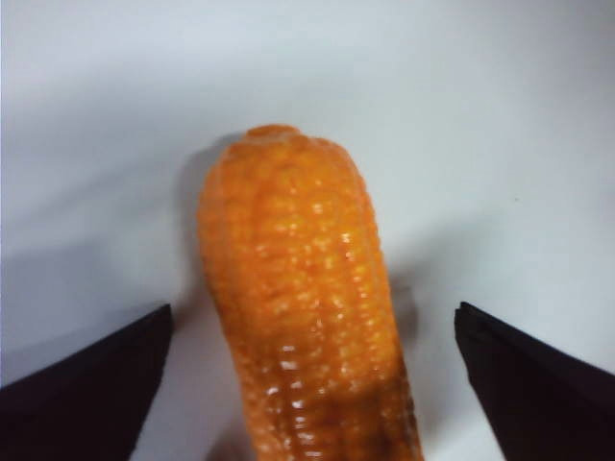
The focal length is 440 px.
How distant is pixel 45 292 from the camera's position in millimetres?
142

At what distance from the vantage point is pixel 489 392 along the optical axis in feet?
0.270

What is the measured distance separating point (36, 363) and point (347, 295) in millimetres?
104

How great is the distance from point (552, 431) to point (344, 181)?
0.235 feet

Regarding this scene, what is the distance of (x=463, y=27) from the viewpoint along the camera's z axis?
7.14 inches

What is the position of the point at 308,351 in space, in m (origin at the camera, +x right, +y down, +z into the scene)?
(-0.001, 0.029, 0.104)

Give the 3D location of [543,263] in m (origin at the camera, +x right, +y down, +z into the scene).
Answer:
(0.091, 0.013, 0.175)

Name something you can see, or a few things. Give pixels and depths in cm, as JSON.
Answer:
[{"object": "orange-yellow corn", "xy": [307, 318], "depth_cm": 10.4}]

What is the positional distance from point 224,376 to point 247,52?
0.118m

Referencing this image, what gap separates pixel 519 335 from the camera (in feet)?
0.361

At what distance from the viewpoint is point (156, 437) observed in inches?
3.22

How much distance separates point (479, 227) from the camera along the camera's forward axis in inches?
6.73

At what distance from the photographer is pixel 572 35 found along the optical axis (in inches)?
7.50

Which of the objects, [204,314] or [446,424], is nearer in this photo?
[446,424]

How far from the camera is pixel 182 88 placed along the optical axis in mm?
161

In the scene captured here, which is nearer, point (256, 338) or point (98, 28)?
point (256, 338)

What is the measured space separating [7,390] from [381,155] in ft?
0.435

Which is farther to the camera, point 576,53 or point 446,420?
point 576,53
